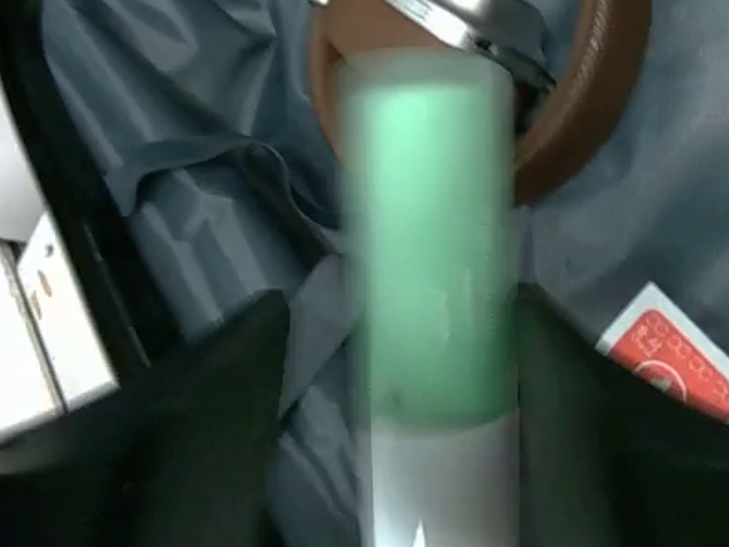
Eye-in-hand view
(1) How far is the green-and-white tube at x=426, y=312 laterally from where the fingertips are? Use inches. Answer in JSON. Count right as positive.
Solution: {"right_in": 0.2}
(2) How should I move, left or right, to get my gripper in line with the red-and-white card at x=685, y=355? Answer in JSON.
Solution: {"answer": "right"}
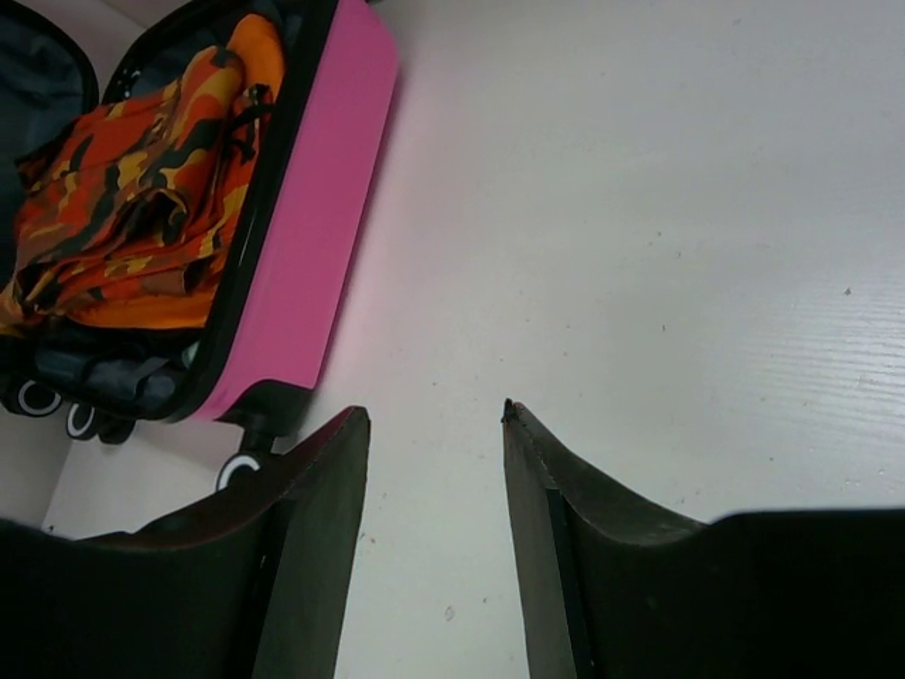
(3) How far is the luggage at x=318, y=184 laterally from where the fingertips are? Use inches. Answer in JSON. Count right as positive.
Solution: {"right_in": -3.8}
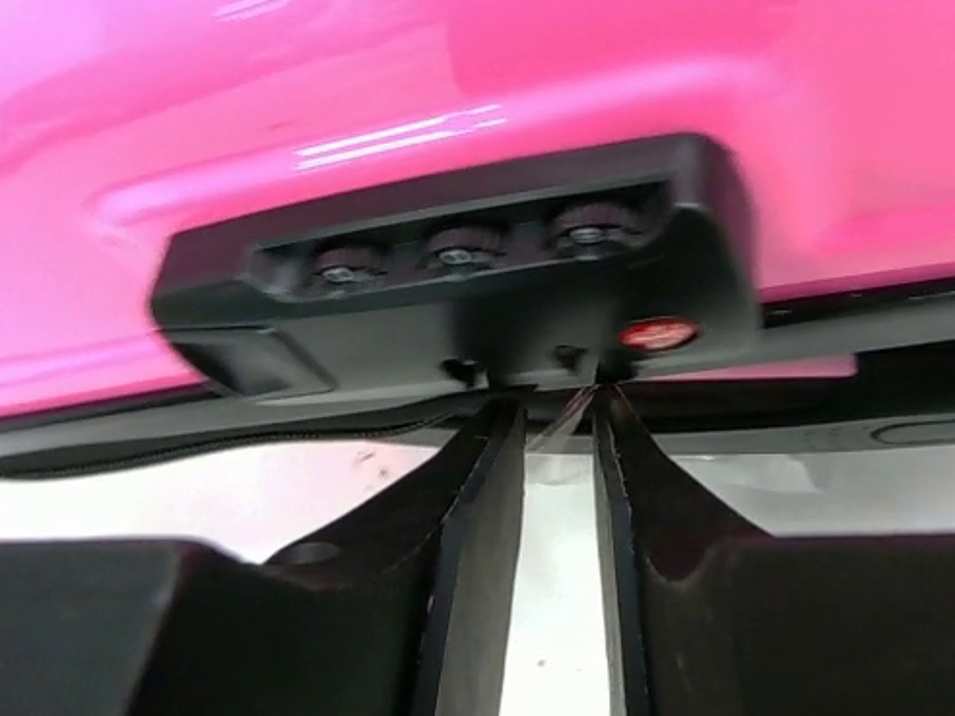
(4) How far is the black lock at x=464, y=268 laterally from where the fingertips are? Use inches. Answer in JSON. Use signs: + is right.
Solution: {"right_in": -0.4}
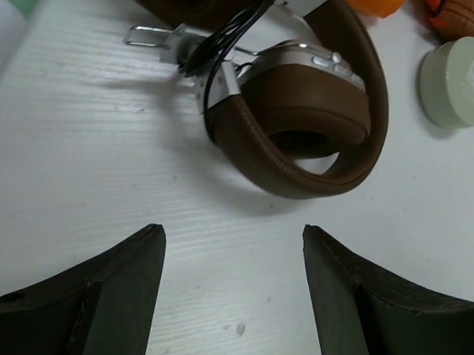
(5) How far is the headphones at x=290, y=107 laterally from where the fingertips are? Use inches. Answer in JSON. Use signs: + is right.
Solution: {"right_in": 1.0}
